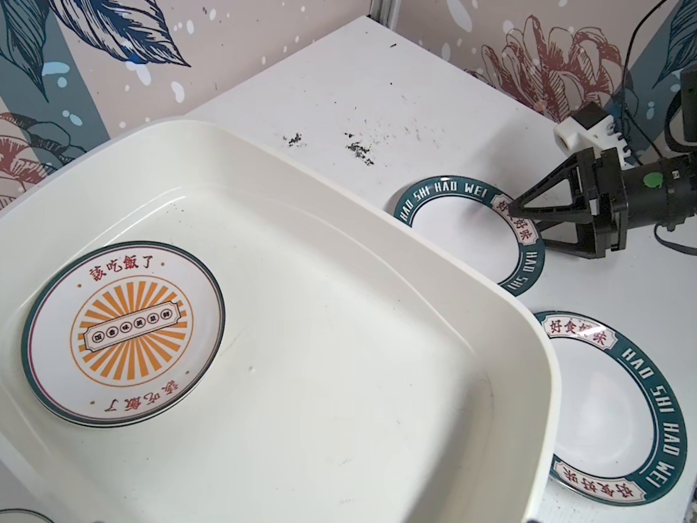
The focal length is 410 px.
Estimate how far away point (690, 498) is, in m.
0.379
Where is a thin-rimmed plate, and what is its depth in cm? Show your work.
Position in the image: (617, 459)
Edges: (605, 324), (623, 504)
Apparent span = √((623 - 605)² + (504 - 324)²) = 181 px
Real span ≈ 17.0 cm
Distance from the camera = focal length × real span / apparent span = 410 × 17.0 / 181 = 38.5 cm
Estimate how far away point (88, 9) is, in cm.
43.8
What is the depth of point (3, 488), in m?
0.330
